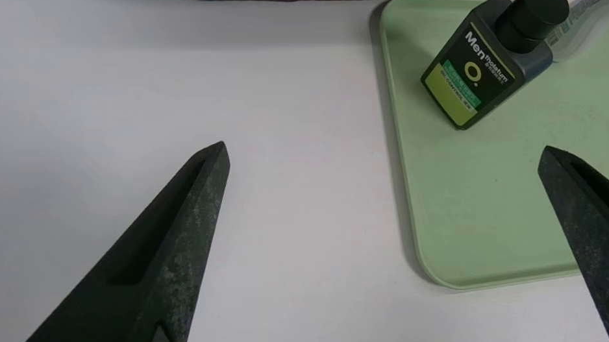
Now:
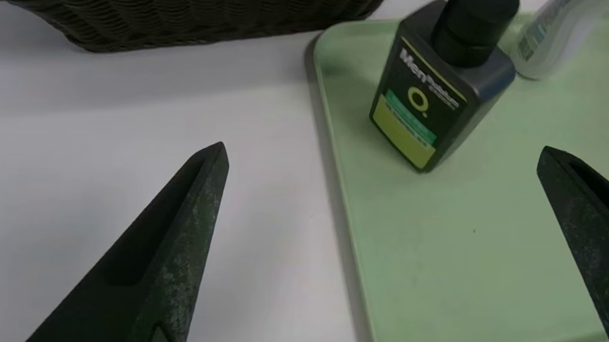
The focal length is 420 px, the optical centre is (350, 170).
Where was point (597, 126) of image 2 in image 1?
[599, 106]
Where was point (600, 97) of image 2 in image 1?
[605, 82]
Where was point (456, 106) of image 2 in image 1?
[505, 81]
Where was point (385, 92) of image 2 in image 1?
[442, 62]
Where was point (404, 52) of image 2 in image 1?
[470, 34]
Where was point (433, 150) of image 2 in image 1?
[475, 112]
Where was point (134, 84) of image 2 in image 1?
[229, 31]
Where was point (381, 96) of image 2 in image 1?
[438, 64]
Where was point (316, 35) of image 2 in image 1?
[380, 3]
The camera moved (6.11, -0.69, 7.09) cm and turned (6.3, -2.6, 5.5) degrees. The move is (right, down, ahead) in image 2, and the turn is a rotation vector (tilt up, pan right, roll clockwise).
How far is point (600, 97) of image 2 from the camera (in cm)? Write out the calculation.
In image 1: (605, 82)
Lens distortion: small
With the camera's turn undone = (605, 82) rotated by (-6.3, 2.6, -5.5) degrees = (619, 102)
Disparity in x = 619 - 600 = 19 px
Pixels from centre = 619 - 350 = 269 px
Depth = (focal length × move right - pixels from centre × move ahead) / disparity = (420 × 6.11 - 269 × 7.09) / 19 = (2566.2 - 1907.21) / 19 = 658.99 / 19 = 34.7 cm
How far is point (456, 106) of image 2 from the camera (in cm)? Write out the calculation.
In image 1: (505, 81)
Lens distortion: small
With the camera's turn undone = (505, 81) rotated by (-6.3, 2.6, -5.5) degrees = (517, 112)
Disparity in x = 517 - 456 = 61 px
Pixels from centre = 517 - 350 = 167 px
Depth = (focal length × move right - pixels from centre × move ahead) / disparity = (420 × 6.11 - 167 × 7.09) / 61 = (2566.2 - 1184.03) / 61 = 1382.17 / 61 = 22.7 cm
